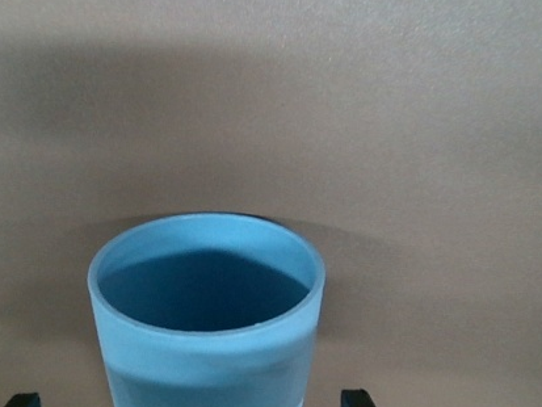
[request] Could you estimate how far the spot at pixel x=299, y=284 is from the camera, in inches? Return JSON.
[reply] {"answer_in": 8.1}
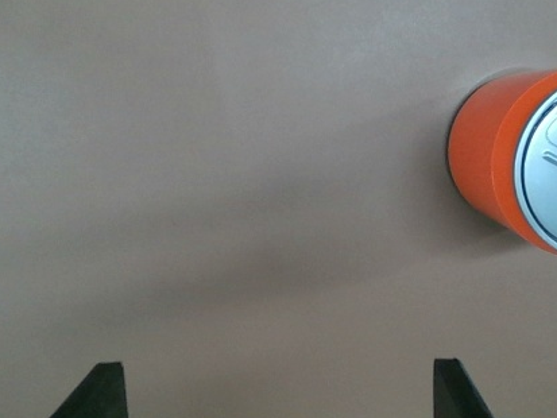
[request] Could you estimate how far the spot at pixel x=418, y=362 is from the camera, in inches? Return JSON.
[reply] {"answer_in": 27.1}
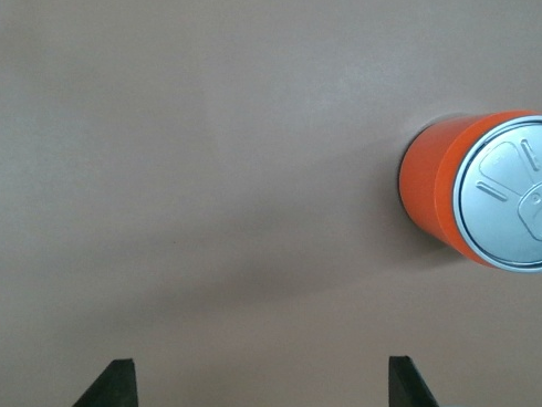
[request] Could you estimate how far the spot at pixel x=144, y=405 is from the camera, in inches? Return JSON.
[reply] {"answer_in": 28.3}
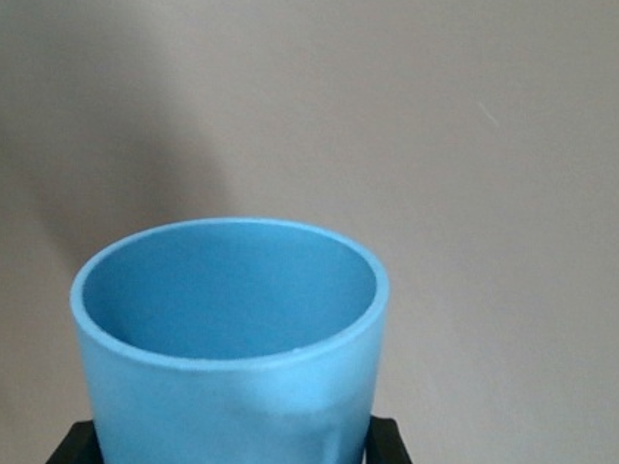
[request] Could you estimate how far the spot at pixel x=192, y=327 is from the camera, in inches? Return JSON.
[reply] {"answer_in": 7.2}
